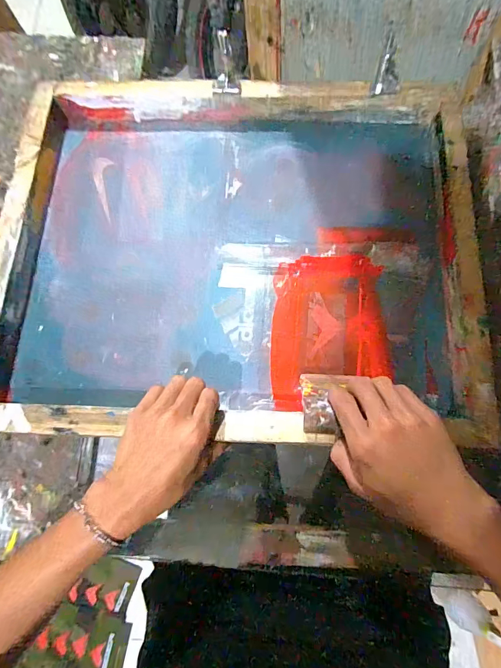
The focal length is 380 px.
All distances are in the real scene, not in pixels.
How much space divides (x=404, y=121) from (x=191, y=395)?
46.3 centimetres

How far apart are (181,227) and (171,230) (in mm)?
14

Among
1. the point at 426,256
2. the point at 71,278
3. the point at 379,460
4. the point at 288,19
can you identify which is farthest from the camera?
the point at 288,19

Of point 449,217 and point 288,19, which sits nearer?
point 449,217

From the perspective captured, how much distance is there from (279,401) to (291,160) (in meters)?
0.328

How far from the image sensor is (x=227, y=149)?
54.8 centimetres

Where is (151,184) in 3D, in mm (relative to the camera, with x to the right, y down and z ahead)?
(-129, -195, 539)

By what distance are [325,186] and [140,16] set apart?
368 mm

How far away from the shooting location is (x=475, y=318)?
1.305ft

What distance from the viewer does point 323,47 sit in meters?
0.612

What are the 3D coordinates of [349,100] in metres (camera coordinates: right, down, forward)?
(0.134, -0.307, 0.531)

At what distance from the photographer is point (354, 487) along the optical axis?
310 mm

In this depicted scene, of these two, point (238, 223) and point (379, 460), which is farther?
point (238, 223)

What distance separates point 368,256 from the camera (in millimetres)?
457

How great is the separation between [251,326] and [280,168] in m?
0.228

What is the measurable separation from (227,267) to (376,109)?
0.978 ft

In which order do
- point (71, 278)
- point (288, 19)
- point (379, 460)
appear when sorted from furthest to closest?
point (288, 19), point (71, 278), point (379, 460)

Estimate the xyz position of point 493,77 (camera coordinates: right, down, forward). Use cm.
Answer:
(34.5, -35.9, 55.4)

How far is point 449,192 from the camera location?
458 millimetres

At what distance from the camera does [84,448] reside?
0.465 m

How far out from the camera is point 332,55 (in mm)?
617

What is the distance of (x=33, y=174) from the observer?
51.1 centimetres

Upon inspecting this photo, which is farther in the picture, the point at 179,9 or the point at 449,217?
the point at 179,9
